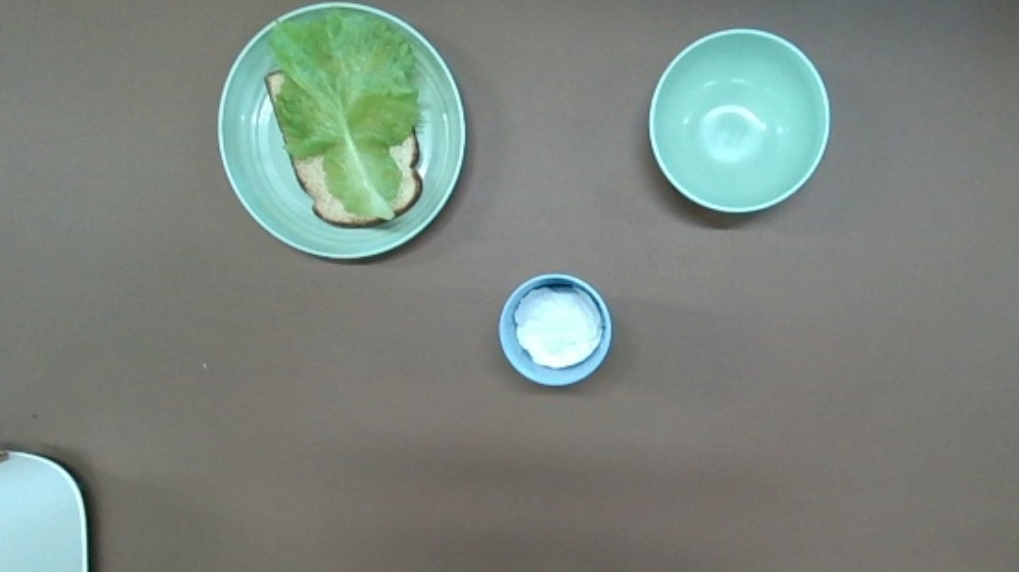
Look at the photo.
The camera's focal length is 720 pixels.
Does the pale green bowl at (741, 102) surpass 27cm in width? no
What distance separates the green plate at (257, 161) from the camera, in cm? 58.4
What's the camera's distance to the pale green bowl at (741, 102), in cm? 57.0
